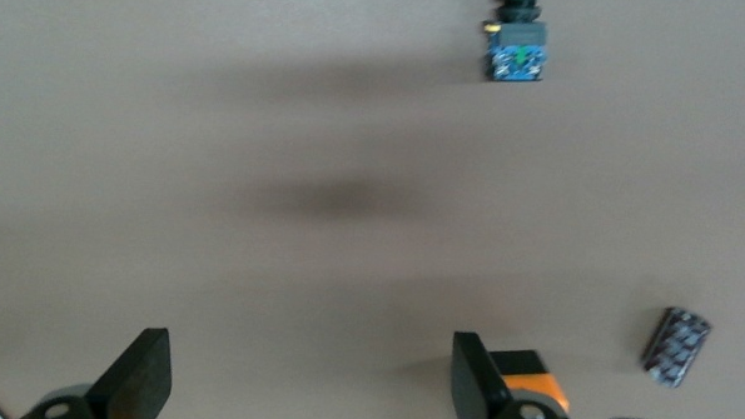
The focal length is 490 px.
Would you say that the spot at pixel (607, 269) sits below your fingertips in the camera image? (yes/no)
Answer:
No.
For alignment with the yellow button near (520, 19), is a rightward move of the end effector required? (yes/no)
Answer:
yes
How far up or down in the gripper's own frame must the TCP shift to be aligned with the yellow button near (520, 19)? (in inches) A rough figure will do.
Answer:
Move the gripper 6 in up.
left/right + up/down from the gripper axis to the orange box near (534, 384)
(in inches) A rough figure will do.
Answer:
It's 7 in to the right and 6 in down in the gripper's frame.
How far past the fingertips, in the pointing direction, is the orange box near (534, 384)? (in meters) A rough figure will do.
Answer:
About 0.22 m along the axis.
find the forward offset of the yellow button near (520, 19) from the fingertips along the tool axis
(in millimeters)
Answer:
Estimated 181 mm.
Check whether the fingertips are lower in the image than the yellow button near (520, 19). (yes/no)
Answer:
Yes.
